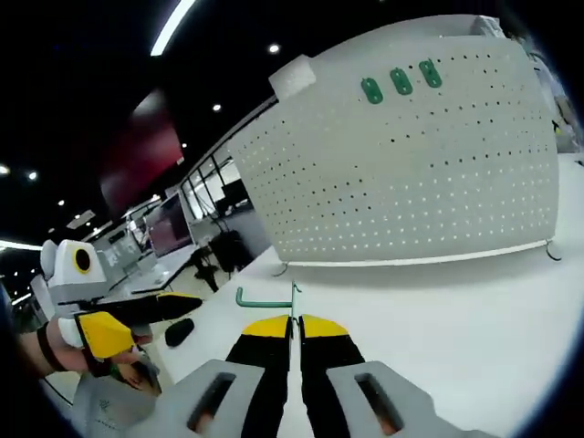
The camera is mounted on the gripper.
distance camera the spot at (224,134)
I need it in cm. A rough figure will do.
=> About 436 cm.
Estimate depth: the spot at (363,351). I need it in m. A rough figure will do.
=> The depth is 0.21 m.
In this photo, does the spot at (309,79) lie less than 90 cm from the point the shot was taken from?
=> Nope.
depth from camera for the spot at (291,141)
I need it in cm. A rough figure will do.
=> It's 35 cm away.
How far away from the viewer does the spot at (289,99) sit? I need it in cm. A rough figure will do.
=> Around 31 cm.
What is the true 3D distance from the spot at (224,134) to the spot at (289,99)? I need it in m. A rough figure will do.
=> About 4.93 m, straight-line.
